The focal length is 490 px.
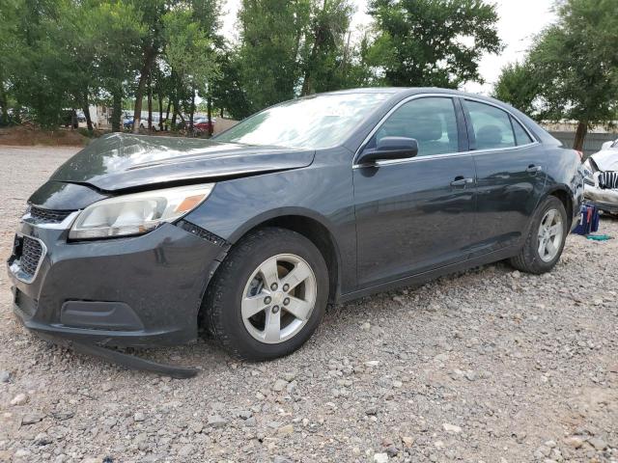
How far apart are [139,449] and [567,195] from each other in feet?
13.5

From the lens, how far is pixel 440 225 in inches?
132

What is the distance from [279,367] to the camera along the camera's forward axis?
8.79 ft

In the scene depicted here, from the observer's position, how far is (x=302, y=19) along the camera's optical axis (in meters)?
28.2

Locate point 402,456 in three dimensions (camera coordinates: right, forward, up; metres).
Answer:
(0.39, 2.03, -0.93)

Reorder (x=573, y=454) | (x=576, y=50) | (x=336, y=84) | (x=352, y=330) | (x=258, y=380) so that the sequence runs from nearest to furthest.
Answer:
1. (x=573, y=454)
2. (x=258, y=380)
3. (x=352, y=330)
4. (x=576, y=50)
5. (x=336, y=84)

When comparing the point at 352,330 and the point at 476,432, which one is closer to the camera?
the point at 476,432

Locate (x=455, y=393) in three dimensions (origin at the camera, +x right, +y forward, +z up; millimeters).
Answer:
(747, 2504, -826)

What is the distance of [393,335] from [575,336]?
122cm

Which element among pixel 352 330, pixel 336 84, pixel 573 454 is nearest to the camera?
pixel 573 454

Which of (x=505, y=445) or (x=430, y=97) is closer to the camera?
(x=505, y=445)

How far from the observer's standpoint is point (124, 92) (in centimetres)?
2636

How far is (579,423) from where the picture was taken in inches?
89.8

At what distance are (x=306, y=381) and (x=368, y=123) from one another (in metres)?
1.60

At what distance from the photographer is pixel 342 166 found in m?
2.84

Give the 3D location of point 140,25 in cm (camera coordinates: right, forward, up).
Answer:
(-838, 2439, 1026)

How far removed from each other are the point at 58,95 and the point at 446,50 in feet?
83.3

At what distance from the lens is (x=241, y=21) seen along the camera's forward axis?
98.1ft

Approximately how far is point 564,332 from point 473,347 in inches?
29.0

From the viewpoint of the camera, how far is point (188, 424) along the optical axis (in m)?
2.19

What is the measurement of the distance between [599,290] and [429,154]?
2082 millimetres

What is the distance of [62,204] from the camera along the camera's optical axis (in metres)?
2.33

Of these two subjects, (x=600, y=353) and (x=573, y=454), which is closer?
(x=573, y=454)
